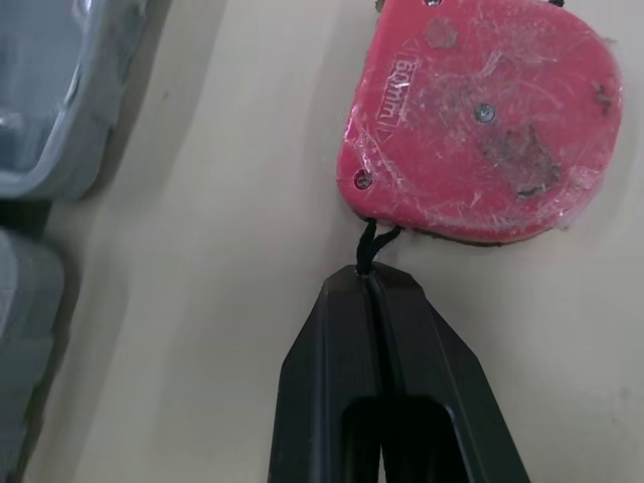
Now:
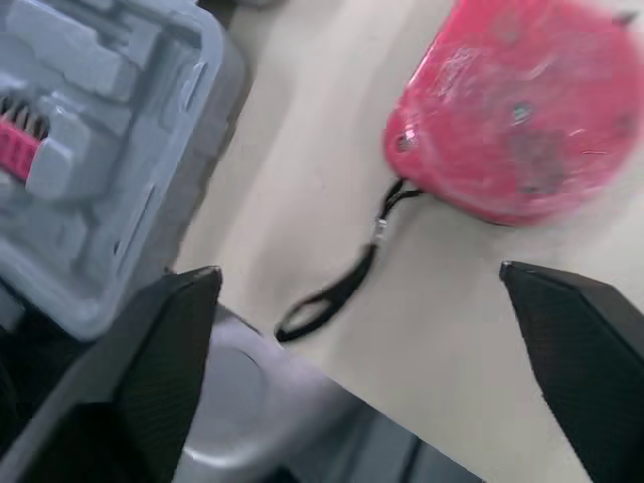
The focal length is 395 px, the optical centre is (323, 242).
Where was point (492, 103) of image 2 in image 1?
moved
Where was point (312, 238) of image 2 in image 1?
[177, 438]
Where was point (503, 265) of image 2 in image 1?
moved
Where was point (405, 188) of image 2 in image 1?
moved
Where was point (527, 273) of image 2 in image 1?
on the gripper
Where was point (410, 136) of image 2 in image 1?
moved
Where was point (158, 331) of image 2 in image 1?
on the gripper
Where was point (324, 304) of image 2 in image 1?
out of view
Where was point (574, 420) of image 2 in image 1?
on the gripper
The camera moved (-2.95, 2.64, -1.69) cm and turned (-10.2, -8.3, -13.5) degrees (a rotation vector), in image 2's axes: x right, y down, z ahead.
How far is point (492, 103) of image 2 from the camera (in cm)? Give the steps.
In image 1: it moved, so can't triangulate
Depth ~ 10.4 cm
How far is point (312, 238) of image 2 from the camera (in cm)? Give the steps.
In image 1: (177, 438)
Lens distortion: small
With the camera's turn undone = (177, 438) rotated by (10.2, 8.3, 13.5) degrees = (216, 322)
Parallax in x = 216 - 312 = -96 px
Pixels from centre = 216 - 323 = -107 px
Depth = (focal length * move right - pixels from centre * move ahead) / parallax = (395 * (-2.95) - (-107) * (-1.69)) / (-96) = (-1165.25 - 180.83) / (-96) = -1346.08 / (-96) = 14.0 cm
